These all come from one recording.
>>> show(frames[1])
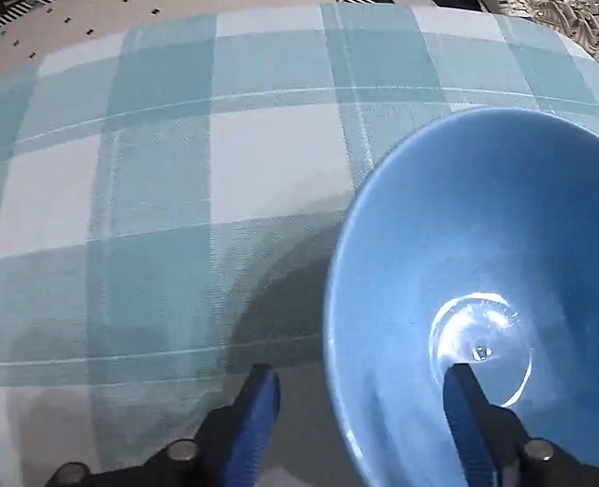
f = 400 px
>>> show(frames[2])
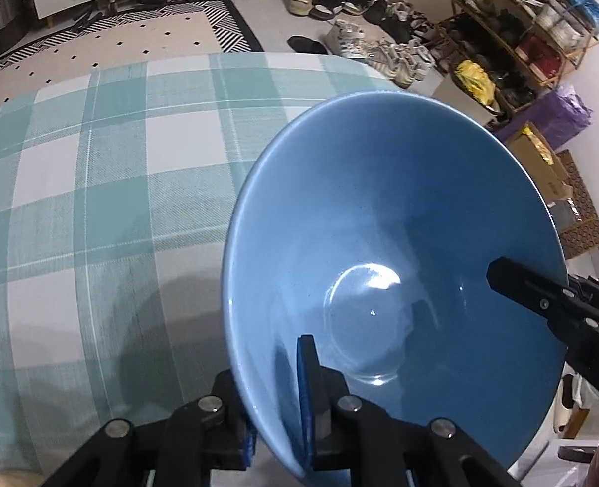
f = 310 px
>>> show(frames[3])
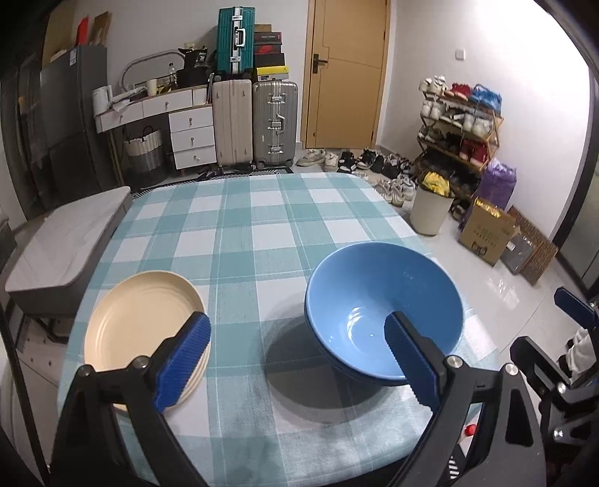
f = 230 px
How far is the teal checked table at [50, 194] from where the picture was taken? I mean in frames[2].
The teal checked table at [50, 194] appears at a camera distance of 0.214 metres.
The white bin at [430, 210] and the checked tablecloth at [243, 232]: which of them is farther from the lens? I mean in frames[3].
Between the checked tablecloth at [243, 232] and the white bin at [430, 210], the one that lies farther from the camera is the white bin.
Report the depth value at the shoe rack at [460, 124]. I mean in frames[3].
Relative to the camera, the shoe rack at [460, 124] sits at a depth of 1.094 metres.
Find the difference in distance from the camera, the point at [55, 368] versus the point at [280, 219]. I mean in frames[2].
Seen from the camera, the point at [55, 368] lies further off than the point at [280, 219] by about 0.050 metres.
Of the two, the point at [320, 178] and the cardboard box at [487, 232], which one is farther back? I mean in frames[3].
Comparing the cardboard box at [487, 232] and the point at [320, 178], the more distant object is the cardboard box at [487, 232].
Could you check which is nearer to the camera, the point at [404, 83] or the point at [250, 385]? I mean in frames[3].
Weighing the point at [404, 83] against the point at [250, 385] for camera distance, the nearer is the point at [250, 385].
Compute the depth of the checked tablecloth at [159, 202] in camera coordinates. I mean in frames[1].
Seen from the camera, the checked tablecloth at [159, 202] lies at a depth of 0.211 metres.
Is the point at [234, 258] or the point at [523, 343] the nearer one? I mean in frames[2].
Weighing the point at [234, 258] against the point at [523, 343] for camera distance, the nearer is the point at [234, 258].
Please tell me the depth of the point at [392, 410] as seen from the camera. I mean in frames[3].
The point at [392, 410] has a depth from the camera of 0.204 metres.
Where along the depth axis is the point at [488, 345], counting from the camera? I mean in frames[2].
The point at [488, 345] has a depth from the camera of 0.151 metres.
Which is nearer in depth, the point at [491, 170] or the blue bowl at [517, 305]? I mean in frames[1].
Comparing the point at [491, 170] and the blue bowl at [517, 305], the smaller distance from the camera belongs to the point at [491, 170].
